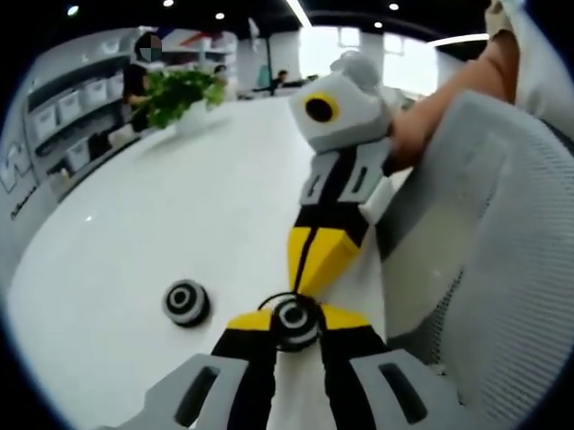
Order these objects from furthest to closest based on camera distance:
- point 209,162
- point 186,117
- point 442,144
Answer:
point 186,117 > point 209,162 > point 442,144

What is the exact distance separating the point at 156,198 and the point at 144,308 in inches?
8.95

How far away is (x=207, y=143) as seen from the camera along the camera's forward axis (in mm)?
528

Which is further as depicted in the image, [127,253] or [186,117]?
[186,117]

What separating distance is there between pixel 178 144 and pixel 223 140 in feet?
0.658

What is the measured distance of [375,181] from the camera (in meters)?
0.121

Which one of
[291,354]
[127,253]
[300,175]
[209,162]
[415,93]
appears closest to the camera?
[291,354]

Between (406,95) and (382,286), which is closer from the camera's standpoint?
(382,286)

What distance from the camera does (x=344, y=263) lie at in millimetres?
124

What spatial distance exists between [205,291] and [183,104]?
66.3 cm

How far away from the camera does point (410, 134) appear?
15.8cm

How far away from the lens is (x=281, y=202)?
26.5 centimetres

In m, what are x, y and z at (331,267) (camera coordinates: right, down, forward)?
(0.029, 0.034, 0.121)

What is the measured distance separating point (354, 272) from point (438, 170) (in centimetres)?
13.4

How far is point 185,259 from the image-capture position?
19.8 centimetres

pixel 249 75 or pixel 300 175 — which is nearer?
pixel 300 175

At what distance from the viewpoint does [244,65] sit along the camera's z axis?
3.822 metres

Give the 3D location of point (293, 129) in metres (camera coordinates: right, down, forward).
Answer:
(0.019, -0.254, 0.550)

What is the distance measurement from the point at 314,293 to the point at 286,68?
5.270m

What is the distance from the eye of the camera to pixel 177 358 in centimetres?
11.2

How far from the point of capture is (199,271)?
0.607 ft

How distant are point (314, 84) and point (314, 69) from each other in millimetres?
5099

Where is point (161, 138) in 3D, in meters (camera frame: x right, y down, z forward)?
(-0.608, -0.371, 0.760)
